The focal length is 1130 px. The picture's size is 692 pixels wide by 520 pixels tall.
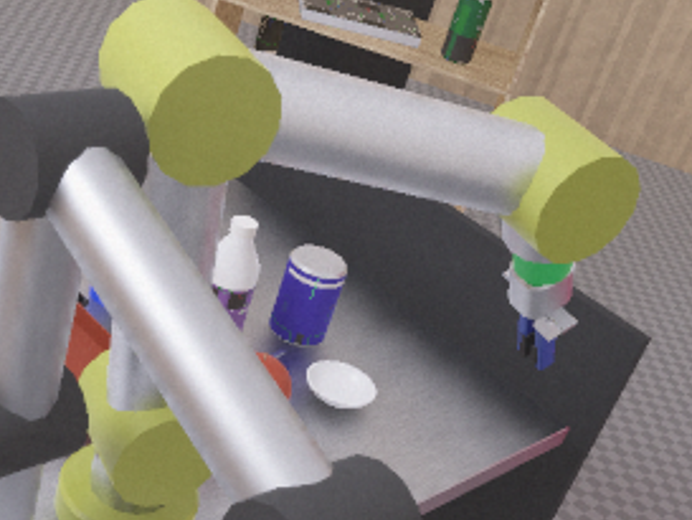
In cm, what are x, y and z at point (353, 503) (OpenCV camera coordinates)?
(0.5, 13.6, 62.9)

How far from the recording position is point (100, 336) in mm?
1287

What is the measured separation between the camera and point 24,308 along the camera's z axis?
786mm

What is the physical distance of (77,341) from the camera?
1.287 metres

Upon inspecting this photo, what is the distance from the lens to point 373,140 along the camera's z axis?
2.912ft

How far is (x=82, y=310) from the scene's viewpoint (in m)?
1.305

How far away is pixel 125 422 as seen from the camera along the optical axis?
965mm

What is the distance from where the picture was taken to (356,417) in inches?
52.35

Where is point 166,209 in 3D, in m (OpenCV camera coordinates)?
(-0.138, -0.039, 0.862)

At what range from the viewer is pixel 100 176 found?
28.36 inches

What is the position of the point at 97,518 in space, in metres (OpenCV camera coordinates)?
(-0.227, 0.237, 1.009)

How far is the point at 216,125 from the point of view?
2.670ft
